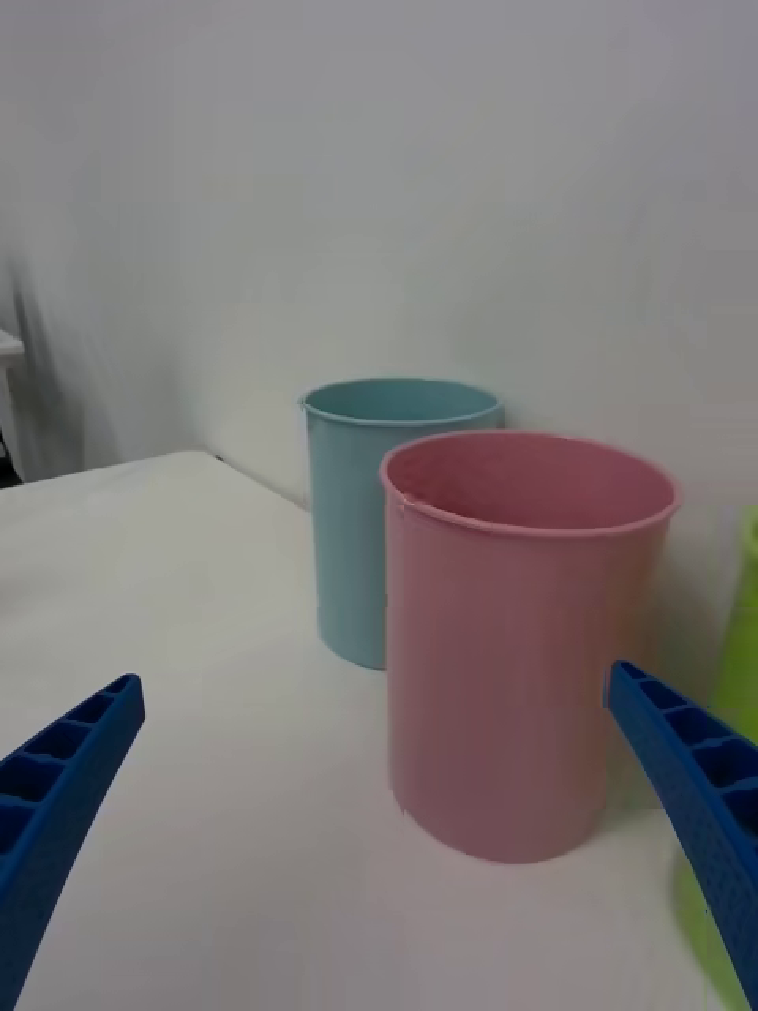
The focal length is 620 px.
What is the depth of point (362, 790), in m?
0.416
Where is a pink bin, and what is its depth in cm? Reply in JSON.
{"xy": [520, 640], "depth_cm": 30.3}
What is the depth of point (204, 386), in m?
1.022
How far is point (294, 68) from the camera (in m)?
0.644
